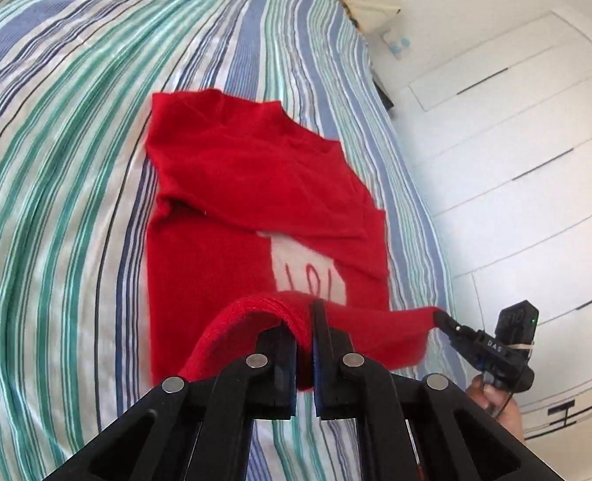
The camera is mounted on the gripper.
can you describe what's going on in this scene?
a red garment with a pale patch on it is lying partly folded on a bed with a striped cover. black gripper fingers reach in from the bottom, and another black gripper on the right, with a hand by it, has hold of a red sleeve. there are white cabinet or drawer fronts along the right side.
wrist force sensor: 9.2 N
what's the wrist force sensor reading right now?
the wrist force sensor is reading 9.2 N.
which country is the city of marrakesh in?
morocco
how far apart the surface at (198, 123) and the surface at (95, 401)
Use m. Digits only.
0.260
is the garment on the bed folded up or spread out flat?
partly folded
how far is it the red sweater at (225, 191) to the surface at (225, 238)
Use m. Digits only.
0.047
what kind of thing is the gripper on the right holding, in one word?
sleeve
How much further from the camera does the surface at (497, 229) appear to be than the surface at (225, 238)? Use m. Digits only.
0.977
